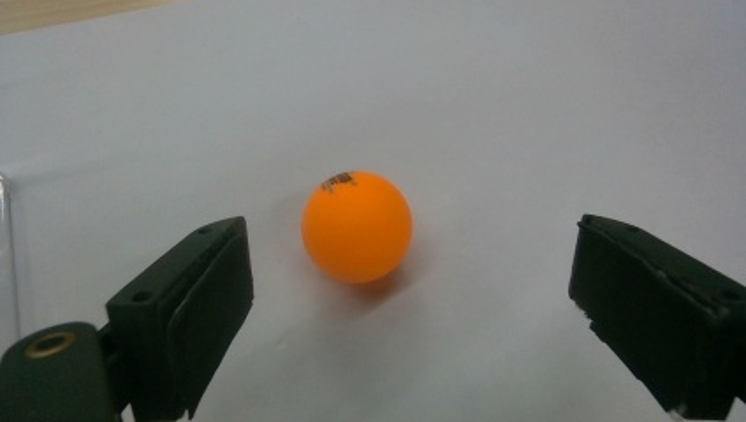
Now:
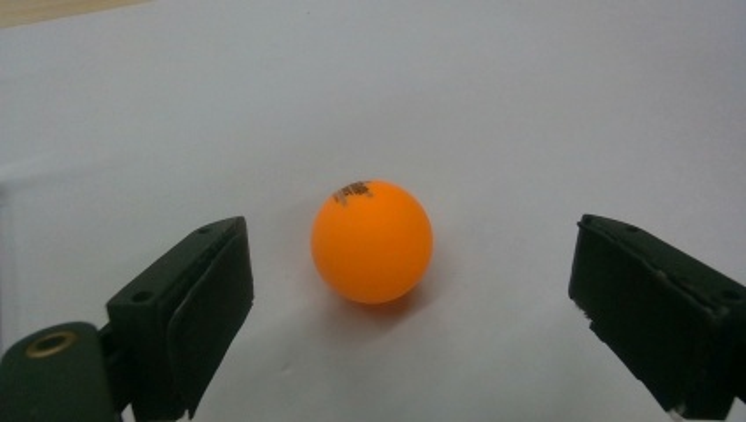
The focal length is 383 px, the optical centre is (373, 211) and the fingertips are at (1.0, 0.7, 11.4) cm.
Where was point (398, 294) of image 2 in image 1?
[381, 274]
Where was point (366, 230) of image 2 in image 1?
[350, 215]
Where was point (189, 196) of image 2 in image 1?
[188, 189]
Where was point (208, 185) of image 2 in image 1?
[206, 179]
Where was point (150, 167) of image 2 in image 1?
[150, 164]
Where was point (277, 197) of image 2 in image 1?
[270, 189]
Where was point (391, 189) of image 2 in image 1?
[373, 178]
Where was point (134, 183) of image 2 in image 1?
[136, 179]
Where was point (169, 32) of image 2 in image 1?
[166, 36]
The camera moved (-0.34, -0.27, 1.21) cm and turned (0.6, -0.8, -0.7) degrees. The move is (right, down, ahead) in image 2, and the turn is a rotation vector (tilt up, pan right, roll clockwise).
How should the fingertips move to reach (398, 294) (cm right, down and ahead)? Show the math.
In image 1: (381, 274)
Lens distortion: small
With the camera's turn undone = (381, 274) rotated by (-0.6, 0.8, 0.7) degrees = (386, 278)
Parallax in y = 278 - 294 = -16 px
Pixels from centre = 278 - 211 = 67 px
Depth = (focal length * move down - pixels from centre * move ahead) / parallax = (383 * (-0.27) - 67 * 1.21) / (-16) = (-103.41 - 81.07) / (-16) = -184.48 / (-16) = 11.5 cm
Right of the camera = (x - centre x) * depth / focal length = (398 - 373) * 11.5 / 383 = 0.8 cm
Down from the camera = (y - centre y) * depth / focal length = (294 - 211) * 11.5 / 383 = 2.5 cm
From the fingertips = (right, down, depth) - fingertips = (0.8, 2.5, 11.5) - (1.0, 0.7, 11.4) = (-0.2, 1.8, 0.1) cm
Is that point where the fingertips would close? maybe
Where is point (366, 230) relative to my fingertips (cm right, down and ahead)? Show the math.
In image 1: (350, 215)
Lens distortion: small, but the point shifts too little to triangulate reliably
Estimated depth ~ 11.1 cm
Right of the camera = (x - centre x) * depth / focal length = (366 - 373) * 11.1 / 383 = -0.2 cm
Down from the camera = (y - centre y) * depth / focal length = (230 - 211) * 11.1 / 383 = 0.6 cm
From the fingertips = (right, down, depth) - fingertips = (-0.2, 0.6, 11.1) - (1.0, 0.7, 11.4) = (-1.2, -0.1, -0.3) cm
Is that point where the fingertips would close? yes
